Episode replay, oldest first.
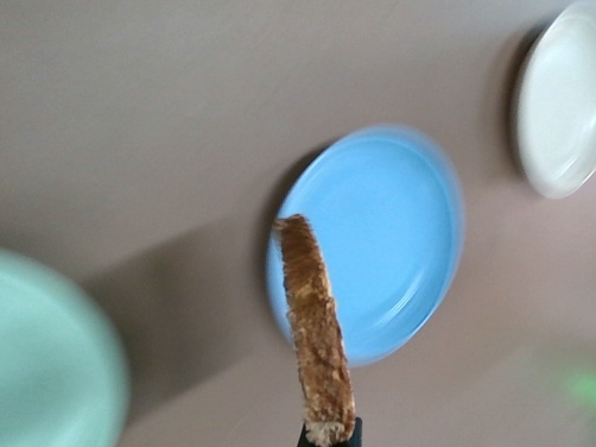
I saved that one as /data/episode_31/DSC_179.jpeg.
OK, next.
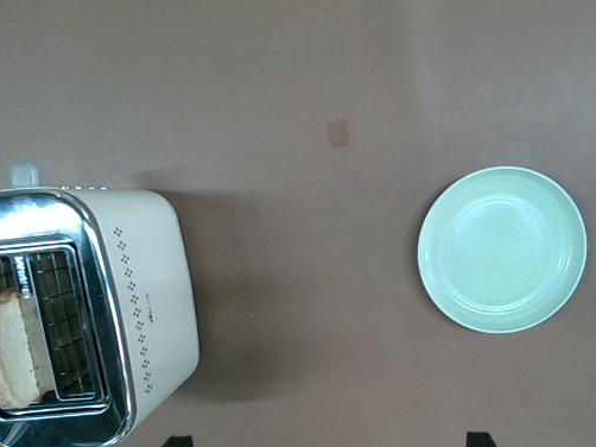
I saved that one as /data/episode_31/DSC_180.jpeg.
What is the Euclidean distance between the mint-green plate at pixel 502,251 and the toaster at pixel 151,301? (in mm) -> approx 401 mm
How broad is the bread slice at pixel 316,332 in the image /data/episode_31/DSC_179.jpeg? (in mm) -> Maybe 15 mm.
